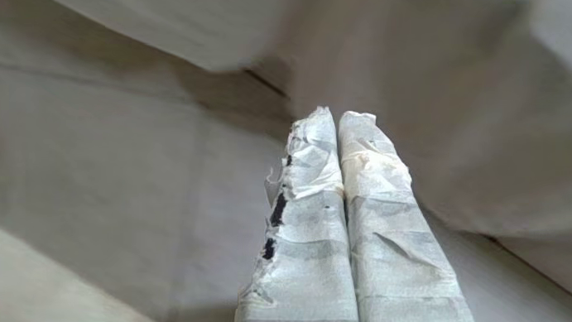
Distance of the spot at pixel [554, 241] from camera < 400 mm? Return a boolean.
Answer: false
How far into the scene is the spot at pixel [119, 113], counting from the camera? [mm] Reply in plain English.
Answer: Around 713 mm.
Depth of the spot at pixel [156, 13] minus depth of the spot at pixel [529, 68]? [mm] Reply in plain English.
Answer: Something like 101 mm.
